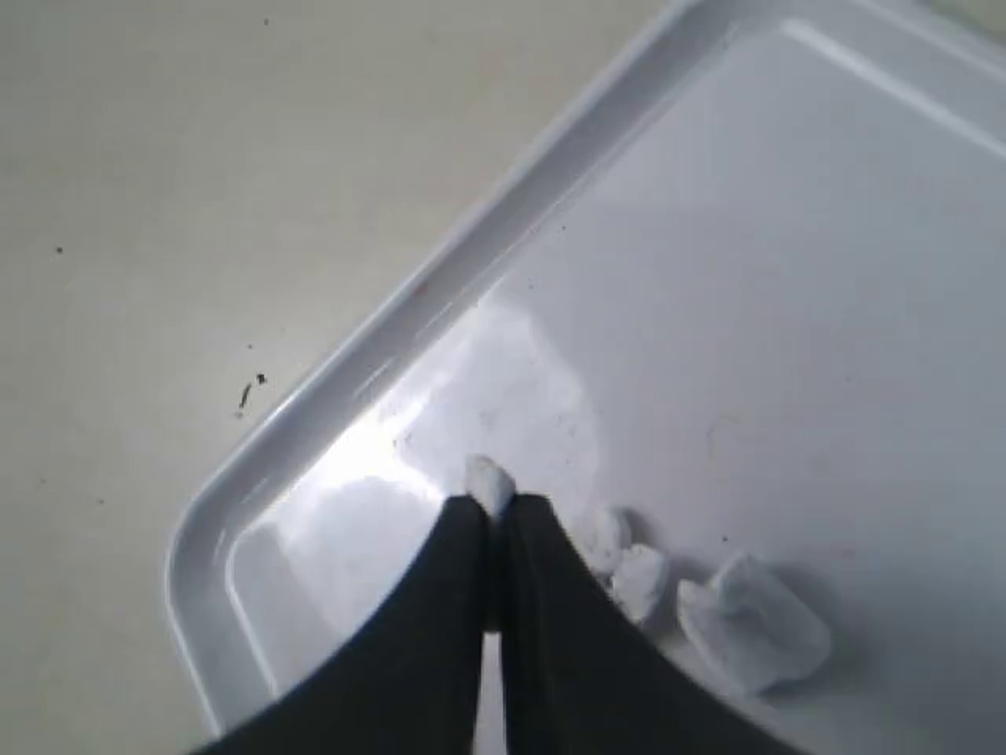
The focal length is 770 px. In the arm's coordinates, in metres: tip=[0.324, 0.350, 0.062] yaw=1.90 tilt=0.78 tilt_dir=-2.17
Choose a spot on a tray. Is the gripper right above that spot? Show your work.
Tray: at (717, 318)
Where the gripper would land: (629, 549)
Offset right in the picture ≈ 0.018 m
Offset up in the picture ≈ 0.054 m
Picture right, in the arm's axes = (cos(yaw), sin(yaw)) = (cos(1.90), sin(1.90)) = (-0.323, 0.946)
Picture up, in the arm's axes = (-sin(yaw), cos(yaw)) = (-0.946, -0.323)
Move = offset right * picture right + offset up * picture up = 0.018 * (-0.323, 0.946) + 0.054 * (-0.946, -0.323) = (-0.057, 0.000) m
Target = tip + move = (0.324, 0.350) + (-0.057, 0.000) = (0.267, 0.350) m
Length of the move = sqrt((-0.057)^2 + 0.000^2) = 0.057 m
Lined up (within 0.02 m)? 0.057 >= 0.02, so no
